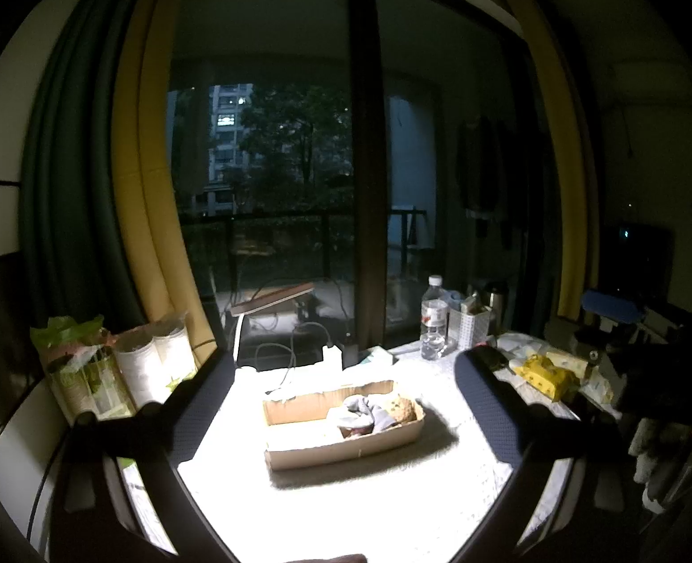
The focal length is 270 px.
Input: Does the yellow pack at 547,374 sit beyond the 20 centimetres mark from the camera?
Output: Yes.
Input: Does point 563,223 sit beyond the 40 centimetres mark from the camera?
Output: Yes.
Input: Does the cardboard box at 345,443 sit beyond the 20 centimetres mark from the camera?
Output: Yes.
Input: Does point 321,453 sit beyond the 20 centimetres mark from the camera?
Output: Yes.
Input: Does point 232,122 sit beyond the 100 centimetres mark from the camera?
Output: No.
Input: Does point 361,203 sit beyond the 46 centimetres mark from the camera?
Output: Yes.
